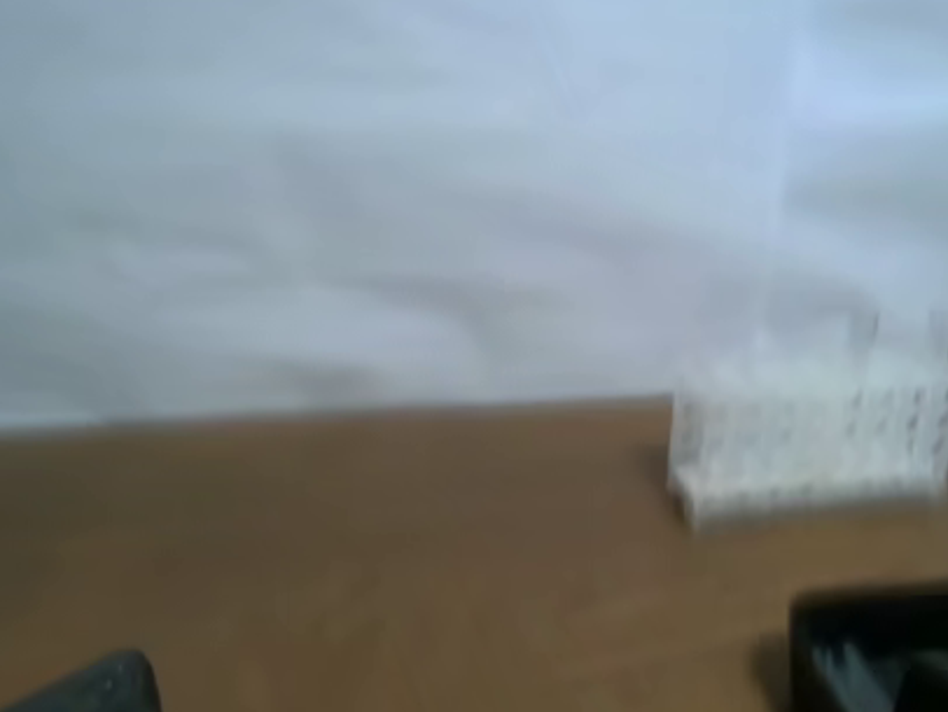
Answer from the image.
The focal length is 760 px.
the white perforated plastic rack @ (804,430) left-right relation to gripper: right
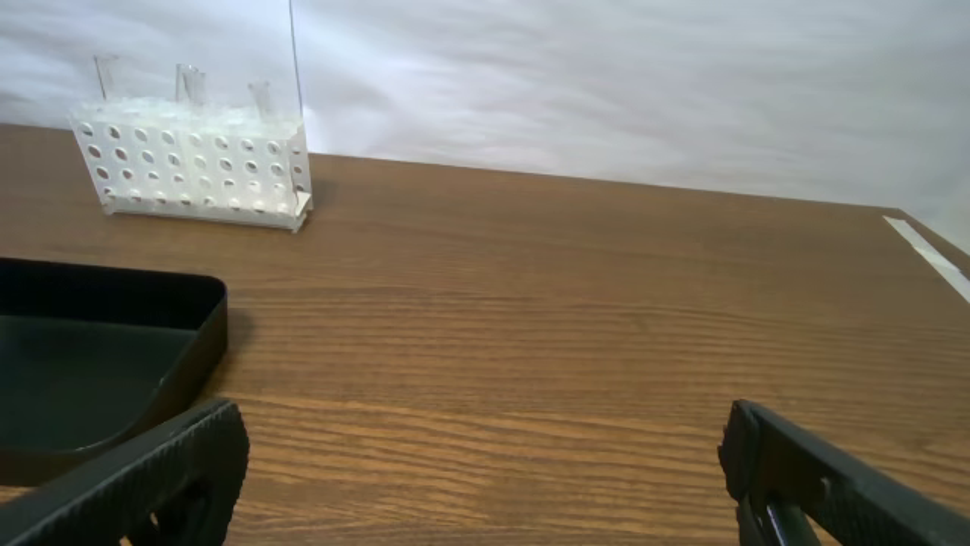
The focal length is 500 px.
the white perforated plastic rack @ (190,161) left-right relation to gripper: left
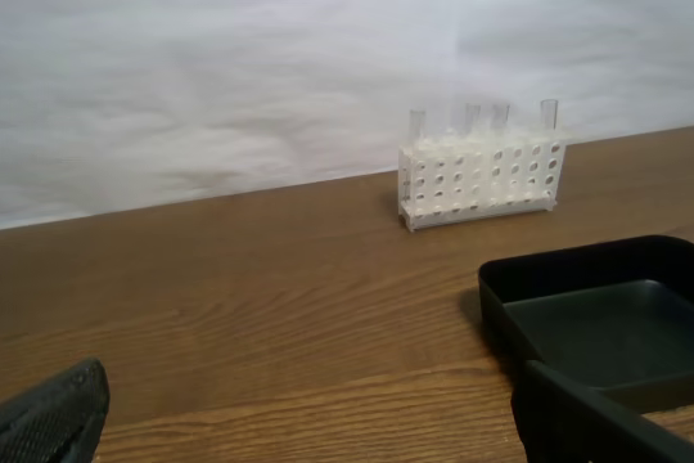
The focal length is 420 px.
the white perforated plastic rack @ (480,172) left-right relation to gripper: right
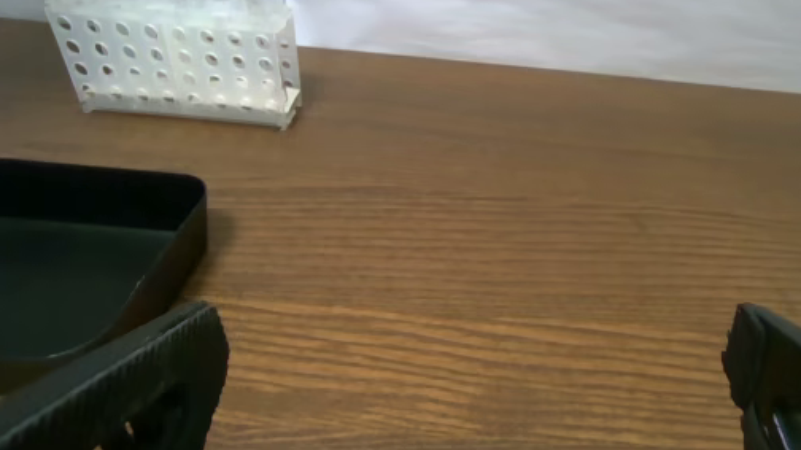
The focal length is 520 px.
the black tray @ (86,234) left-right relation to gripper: left
